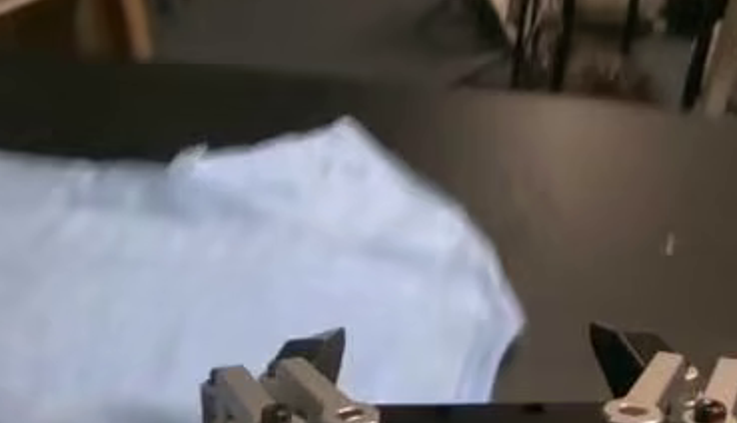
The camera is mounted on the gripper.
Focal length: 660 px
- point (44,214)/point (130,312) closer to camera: point (130,312)
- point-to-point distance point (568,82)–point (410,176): 92 inches
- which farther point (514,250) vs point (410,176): point (410,176)
